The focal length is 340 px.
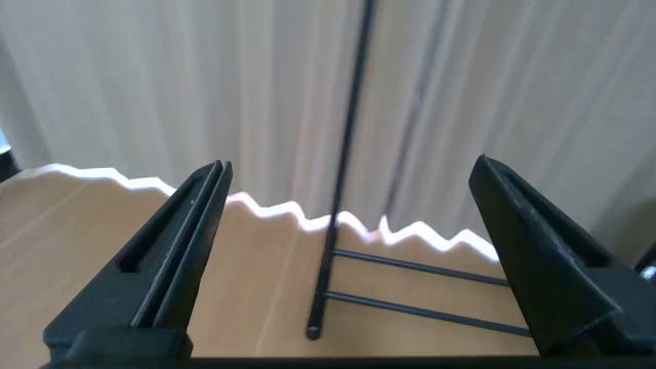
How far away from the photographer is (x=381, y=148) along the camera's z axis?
97.8 centimetres

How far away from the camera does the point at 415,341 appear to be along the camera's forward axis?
851 mm

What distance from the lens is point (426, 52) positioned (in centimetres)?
80.5

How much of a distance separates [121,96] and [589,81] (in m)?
1.281

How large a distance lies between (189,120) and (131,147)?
0.283 m

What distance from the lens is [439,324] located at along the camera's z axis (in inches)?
35.19

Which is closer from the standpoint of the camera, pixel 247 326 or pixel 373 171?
pixel 247 326

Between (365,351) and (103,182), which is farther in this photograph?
(103,182)

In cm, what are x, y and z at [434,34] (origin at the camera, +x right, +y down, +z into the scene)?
(25.5, -34.2, 78.0)

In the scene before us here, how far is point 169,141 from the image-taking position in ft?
3.643

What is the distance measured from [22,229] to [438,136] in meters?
1.289

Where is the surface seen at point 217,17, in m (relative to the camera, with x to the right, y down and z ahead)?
(-0.271, -0.421, 0.868)

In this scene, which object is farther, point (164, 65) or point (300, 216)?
point (300, 216)

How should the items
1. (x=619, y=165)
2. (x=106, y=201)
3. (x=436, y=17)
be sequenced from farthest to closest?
(x=106, y=201)
(x=619, y=165)
(x=436, y=17)

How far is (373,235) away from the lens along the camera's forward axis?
1.146 meters

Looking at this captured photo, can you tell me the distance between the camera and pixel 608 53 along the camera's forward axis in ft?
2.435

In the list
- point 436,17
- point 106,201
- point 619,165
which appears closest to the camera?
point 436,17

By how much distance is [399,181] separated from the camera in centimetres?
102.9

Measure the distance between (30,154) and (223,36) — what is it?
0.915 metres

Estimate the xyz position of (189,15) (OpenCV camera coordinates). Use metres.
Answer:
(-0.343, -0.424, 0.863)

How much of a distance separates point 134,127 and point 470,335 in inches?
46.70

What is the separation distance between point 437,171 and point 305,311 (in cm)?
55.2

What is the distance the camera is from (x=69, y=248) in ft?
3.287
